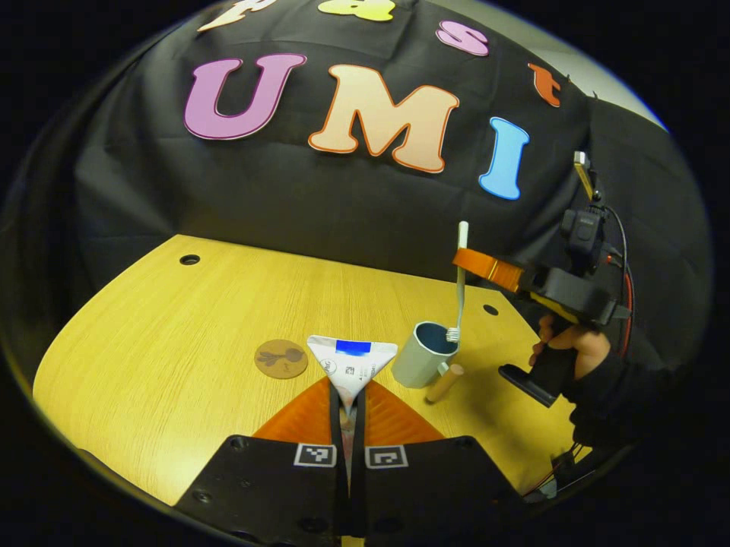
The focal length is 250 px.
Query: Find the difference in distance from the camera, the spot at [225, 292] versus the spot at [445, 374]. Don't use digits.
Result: sixteen centimetres
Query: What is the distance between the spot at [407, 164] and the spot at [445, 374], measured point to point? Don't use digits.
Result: fifty-three centimetres
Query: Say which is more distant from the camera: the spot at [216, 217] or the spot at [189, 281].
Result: the spot at [216, 217]
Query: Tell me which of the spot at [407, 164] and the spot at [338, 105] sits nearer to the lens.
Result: the spot at [338, 105]
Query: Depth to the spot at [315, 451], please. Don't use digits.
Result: six centimetres
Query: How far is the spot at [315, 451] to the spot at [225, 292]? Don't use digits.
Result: forty-eight centimetres
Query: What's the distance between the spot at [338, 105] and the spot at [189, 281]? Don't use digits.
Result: fifty-seven centimetres
